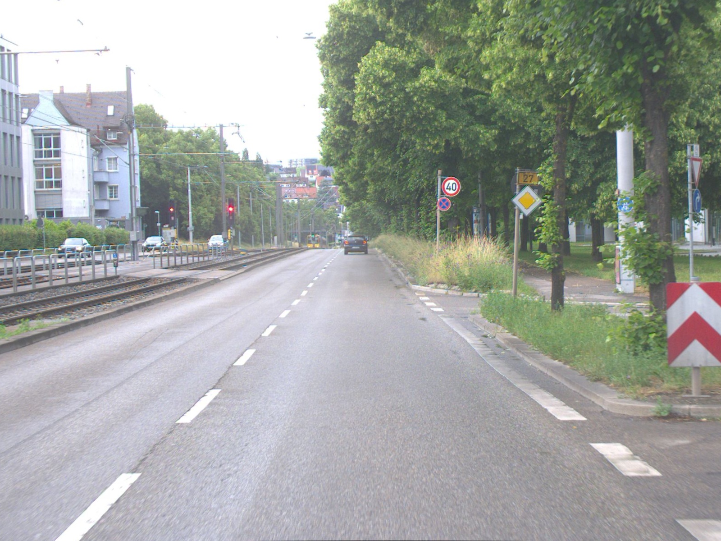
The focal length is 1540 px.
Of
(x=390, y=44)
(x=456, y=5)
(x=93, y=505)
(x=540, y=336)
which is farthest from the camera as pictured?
(x=390, y=44)

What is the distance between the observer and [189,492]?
9.06 metres

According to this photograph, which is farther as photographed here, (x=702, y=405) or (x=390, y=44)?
(x=390, y=44)

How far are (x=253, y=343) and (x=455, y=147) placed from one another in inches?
1266

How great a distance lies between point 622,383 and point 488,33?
11.8 m

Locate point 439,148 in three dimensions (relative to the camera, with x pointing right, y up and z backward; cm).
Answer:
(270, 412, -5253)

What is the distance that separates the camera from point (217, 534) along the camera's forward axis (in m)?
7.88

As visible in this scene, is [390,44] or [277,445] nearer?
[277,445]

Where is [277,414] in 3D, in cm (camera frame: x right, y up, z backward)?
(-70, -122, -1315)

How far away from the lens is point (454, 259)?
43690 mm

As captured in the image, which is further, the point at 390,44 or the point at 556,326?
the point at 390,44

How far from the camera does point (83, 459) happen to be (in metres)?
10.5

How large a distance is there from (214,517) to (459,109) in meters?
43.0

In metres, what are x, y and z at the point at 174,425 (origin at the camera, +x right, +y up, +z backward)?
(-1.48, -1.22, -12.28)

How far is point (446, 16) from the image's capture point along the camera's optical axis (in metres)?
28.0

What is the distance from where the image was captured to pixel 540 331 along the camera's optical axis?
22.1m

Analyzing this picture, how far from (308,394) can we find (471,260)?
89.5ft

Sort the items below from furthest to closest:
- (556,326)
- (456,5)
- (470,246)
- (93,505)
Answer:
(470,246)
(456,5)
(556,326)
(93,505)

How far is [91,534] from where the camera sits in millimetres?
7900

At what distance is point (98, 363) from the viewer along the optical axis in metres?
18.3

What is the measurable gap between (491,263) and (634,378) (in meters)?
26.8

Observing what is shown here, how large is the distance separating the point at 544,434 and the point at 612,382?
3.54 metres

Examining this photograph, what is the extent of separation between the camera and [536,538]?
7.80 metres
